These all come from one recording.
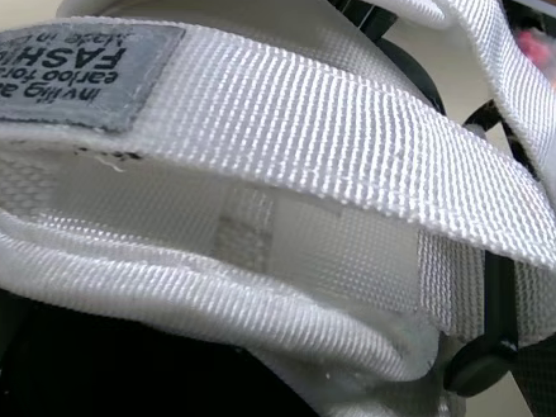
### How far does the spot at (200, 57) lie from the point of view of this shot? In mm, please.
about 56 mm

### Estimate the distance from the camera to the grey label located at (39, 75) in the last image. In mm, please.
about 57 mm

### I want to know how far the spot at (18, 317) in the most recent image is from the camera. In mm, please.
about 59 mm

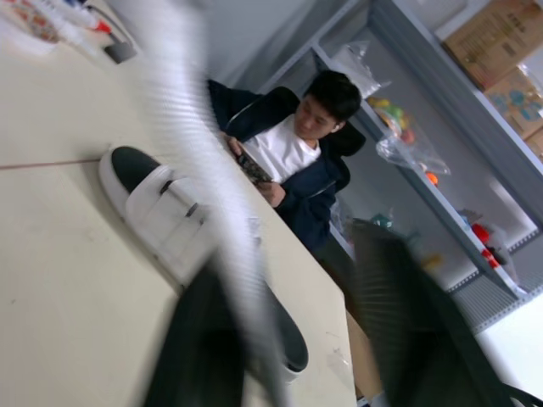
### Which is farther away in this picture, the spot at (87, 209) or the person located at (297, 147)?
the person located at (297, 147)

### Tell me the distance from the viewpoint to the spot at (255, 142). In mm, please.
about 1203 mm

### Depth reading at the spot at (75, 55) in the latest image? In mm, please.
about 436 mm

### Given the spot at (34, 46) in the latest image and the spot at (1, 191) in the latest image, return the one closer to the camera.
the spot at (1, 191) in the latest image

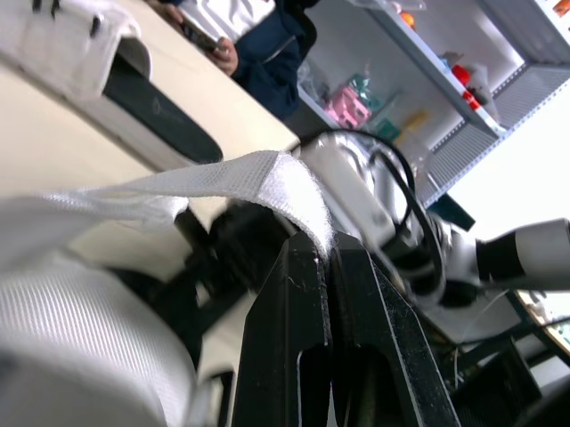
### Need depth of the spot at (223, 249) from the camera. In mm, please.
about 172 mm

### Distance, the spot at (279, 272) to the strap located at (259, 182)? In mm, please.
about 25 mm

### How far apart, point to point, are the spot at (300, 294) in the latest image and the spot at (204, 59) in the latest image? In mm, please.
about 684 mm

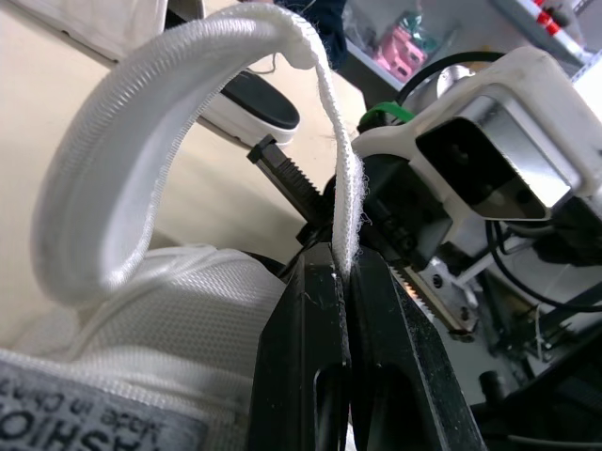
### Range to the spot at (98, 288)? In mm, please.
about 84 mm

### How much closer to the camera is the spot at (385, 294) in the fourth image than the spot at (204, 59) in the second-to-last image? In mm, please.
587 mm

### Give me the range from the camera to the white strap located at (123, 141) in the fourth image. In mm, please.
about 66 mm

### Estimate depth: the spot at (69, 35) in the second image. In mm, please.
about 437 mm

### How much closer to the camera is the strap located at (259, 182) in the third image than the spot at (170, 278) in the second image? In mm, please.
203 mm

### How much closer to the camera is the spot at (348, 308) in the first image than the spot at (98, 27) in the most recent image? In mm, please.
175 mm

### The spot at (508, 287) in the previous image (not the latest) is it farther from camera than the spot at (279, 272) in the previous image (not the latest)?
yes

